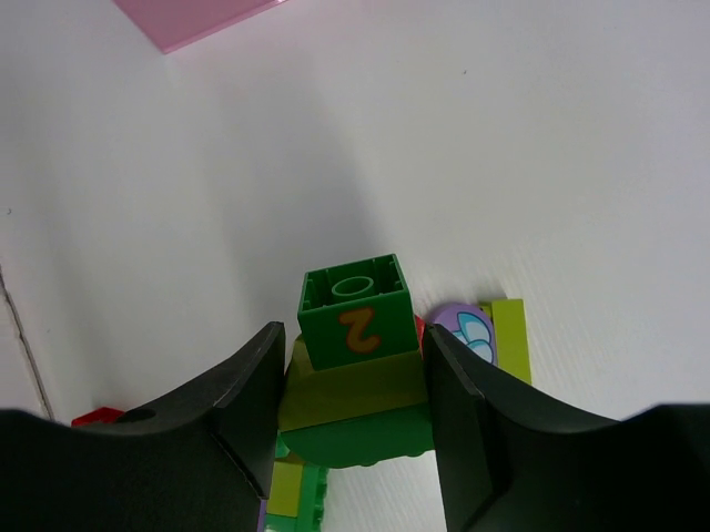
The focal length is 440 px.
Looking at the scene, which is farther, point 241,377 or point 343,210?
point 343,210

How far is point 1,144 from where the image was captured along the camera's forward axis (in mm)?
309

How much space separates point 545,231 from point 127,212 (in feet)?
0.94

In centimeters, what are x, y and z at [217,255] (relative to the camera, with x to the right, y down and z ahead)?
(-9.9, -1.1, 29.9)

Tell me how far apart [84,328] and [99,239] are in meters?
0.06

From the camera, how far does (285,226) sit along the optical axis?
0.978 ft

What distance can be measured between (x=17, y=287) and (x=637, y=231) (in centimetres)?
42.9

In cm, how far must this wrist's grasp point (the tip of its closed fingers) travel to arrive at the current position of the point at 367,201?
16.4

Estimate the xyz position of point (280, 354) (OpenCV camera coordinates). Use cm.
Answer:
(-2.4, 2.4, 12.7)

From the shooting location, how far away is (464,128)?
29.7 centimetres

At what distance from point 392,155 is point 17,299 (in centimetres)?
28.1

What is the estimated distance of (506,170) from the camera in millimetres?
295

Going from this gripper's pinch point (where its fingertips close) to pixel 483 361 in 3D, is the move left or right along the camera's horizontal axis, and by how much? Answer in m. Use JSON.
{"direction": "right", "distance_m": 0.032}

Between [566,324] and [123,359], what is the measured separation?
30.0 centimetres

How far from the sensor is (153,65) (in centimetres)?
30.8

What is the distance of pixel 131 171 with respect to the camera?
304 mm

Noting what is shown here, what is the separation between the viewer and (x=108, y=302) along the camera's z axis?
0.30 metres

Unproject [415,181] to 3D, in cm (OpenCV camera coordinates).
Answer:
(3.6, -6.1, 29.7)

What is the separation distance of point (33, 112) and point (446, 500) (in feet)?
1.21

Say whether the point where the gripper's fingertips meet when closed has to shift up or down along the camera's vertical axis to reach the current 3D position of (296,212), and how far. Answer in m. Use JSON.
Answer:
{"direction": "up", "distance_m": 0.062}

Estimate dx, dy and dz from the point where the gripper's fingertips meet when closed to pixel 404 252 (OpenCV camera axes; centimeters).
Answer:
(3.1, -3.4, 14.6)

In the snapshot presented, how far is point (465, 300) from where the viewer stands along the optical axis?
0.29 metres

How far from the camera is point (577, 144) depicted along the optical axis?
0.964ft

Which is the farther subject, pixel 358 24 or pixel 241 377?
pixel 358 24
